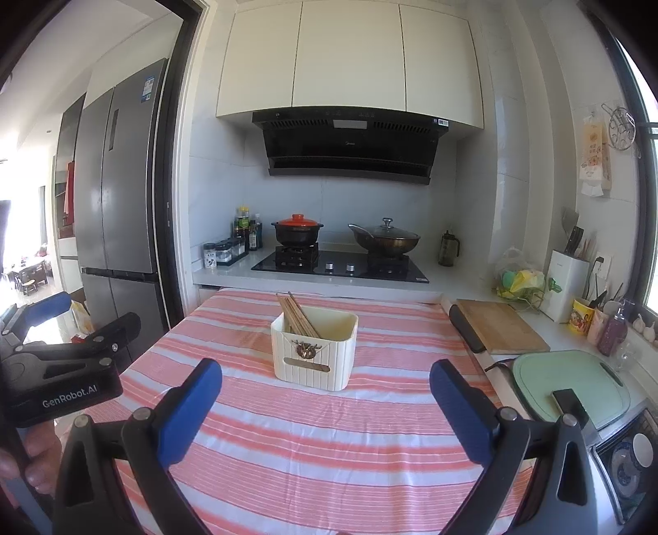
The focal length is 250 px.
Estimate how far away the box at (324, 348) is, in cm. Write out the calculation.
Real size ~ 16.0 cm
Edge pixels: (272, 342), (354, 353)
Size in the image = sqrt((354 - 272)**2 + (353 - 342)**2) = 83 px
Depth = focal length * real size / size in the image = 250 * 16.0 / 83 = 48.2 cm
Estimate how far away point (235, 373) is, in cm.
50.9
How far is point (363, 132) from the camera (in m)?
1.05
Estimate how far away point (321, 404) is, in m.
0.45
